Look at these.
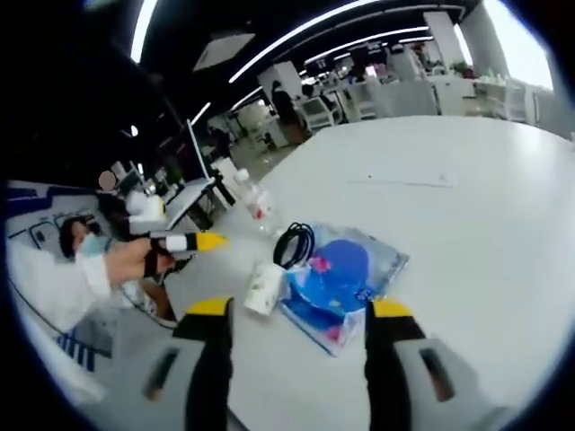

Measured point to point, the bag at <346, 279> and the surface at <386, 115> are 125.4 centimetres apart.
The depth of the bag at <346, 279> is 25.9 centimetres.
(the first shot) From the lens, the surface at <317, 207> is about 47.6 centimetres away.
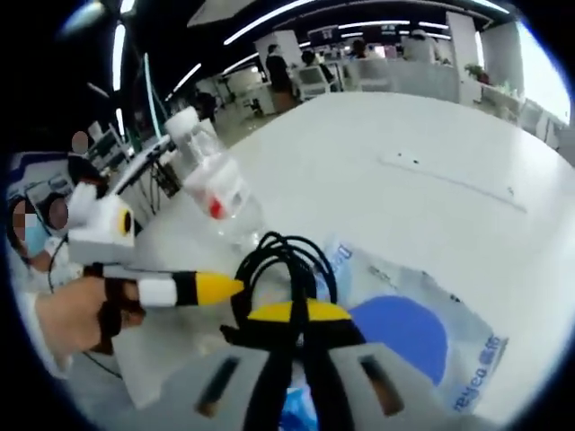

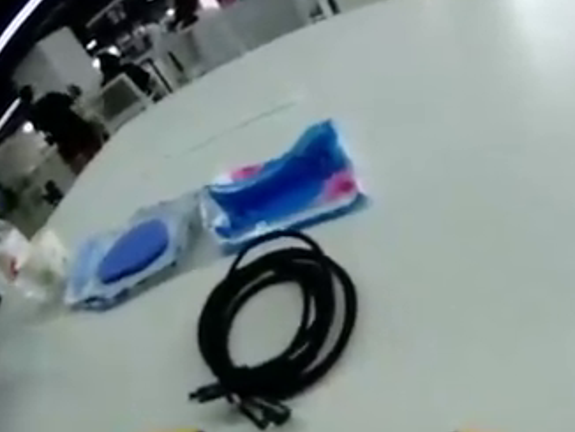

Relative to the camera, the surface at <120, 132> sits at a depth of 113.9 centimetres.
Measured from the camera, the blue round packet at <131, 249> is 38.2 centimetres away.
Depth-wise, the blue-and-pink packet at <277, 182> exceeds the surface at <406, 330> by 13.3 centimetres.
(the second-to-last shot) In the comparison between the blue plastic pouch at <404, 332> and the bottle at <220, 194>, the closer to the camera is the blue plastic pouch.
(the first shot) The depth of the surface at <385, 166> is 48.0 centimetres.
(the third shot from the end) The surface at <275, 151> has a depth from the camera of 430.1 centimetres.
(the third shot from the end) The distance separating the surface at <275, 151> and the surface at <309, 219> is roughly 419.1 centimetres.
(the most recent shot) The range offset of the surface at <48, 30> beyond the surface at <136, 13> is 121.2 centimetres.
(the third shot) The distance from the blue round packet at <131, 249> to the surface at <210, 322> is 19.3 centimetres.
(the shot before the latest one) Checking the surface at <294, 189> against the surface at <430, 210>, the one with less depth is the surface at <430, 210>.
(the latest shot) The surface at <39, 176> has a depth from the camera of 401.9 centimetres.
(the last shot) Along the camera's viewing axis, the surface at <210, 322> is 23.7 centimetres out.
